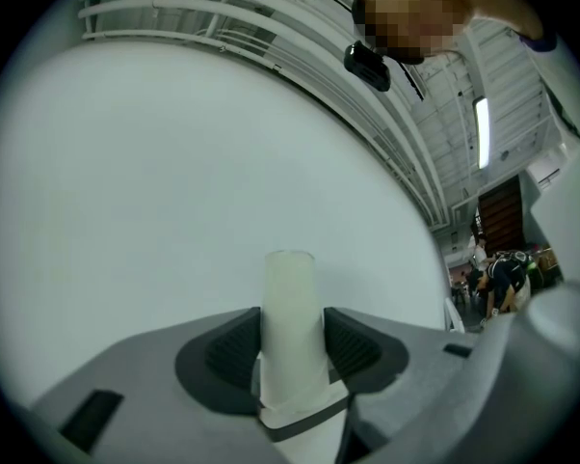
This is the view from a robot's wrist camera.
Where along the depth axis is the pale hollow tube at (291, 292), counting from the camera, in cm? Return JSON.
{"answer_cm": 10.8}
Is the distance from the camera to the surface at (289, 357) greater than the distance to the surface at (237, 207)? Return JSON.
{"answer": false}
Estimate the distance that separates the surface at (398, 195) and the pale hollow tube at (291, 292). I need it in cm. Return JSON.
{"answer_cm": 160.2}
What's the depth of the surface at (363, 173) in this frame, in cm? Return JSON.
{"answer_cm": 78.2}
